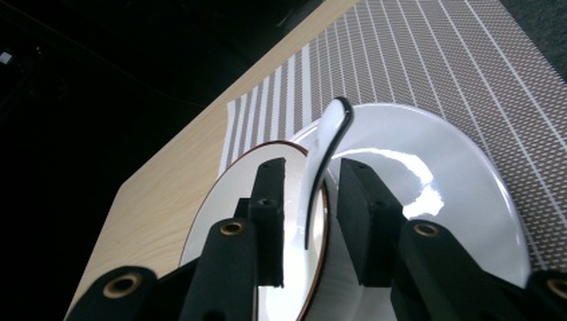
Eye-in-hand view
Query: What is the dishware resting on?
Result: A striped placemat on a wooden table
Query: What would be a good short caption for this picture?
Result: Robot gripper at a white spoon
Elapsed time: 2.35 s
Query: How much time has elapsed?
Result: 2.35 s
Query: Would you say pixel (536, 167) is behind pixel (223, 99), depth-wise, from the camera's view?
Result: no
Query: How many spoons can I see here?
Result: There is one spoon.
